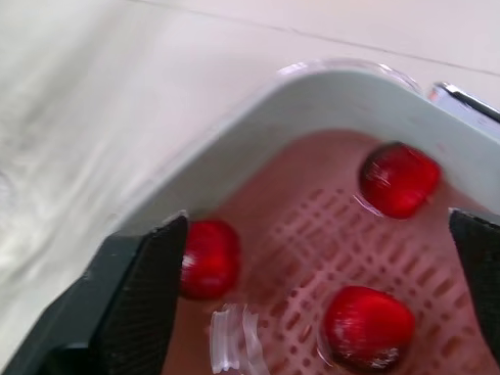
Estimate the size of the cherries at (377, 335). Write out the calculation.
True size ≈ 2.9 cm
Opposite edges: (325, 316), (407, 347)
Apparent size = √((407 - 325)² + (347 - 316)²) = 88 px
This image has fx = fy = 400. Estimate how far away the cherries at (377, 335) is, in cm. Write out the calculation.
Distance from the camera = focal length · true size / apparent size = 400 · 2.9 / 88 = 13.2 cm
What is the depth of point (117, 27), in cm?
29.5
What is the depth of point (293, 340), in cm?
14.7
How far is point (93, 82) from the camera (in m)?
0.270
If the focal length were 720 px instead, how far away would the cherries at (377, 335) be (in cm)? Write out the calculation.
Distance from the camera = focal length · true size / apparent size = 720 · 2.9 / 88 = 23.7 cm
